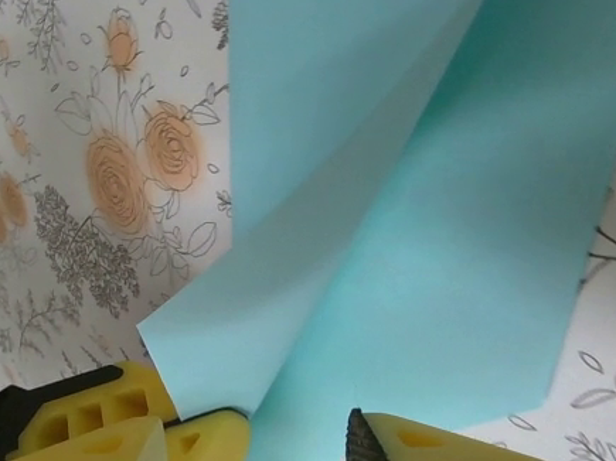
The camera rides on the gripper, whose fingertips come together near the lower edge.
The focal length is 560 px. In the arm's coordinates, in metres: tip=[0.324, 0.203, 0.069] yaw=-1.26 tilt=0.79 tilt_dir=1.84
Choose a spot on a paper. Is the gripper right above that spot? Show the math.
Paper: pixel (436, 327)
Spot straight below the gripper: (429, 308)
Error right in the image ≈ 0.003 m
Error up in the image ≈ -0.004 m
Image right, in the arm's axes = (cos(yaw), sin(yaw)) = (cos(-1.26), sin(-1.26)) = (0.306, -0.952)
Image up, in the arm's axes = (-sin(yaw), cos(yaw)) = (0.952, 0.306)
Move = error right × image right + error up × image up = 0.003 × (0.306, -0.952) + (-0.004) × (0.952, 0.306) = (-0.003, -0.004) m
Goal = tip + move = (0.324, 0.203) + (-0.003, -0.004) = (0.321, 0.199) m
Length of the move = √((-0.003)² + (-0.004)²) = 0.005 m
Lined up (within 0.02 m)? 0.005 < 0.02, so yes
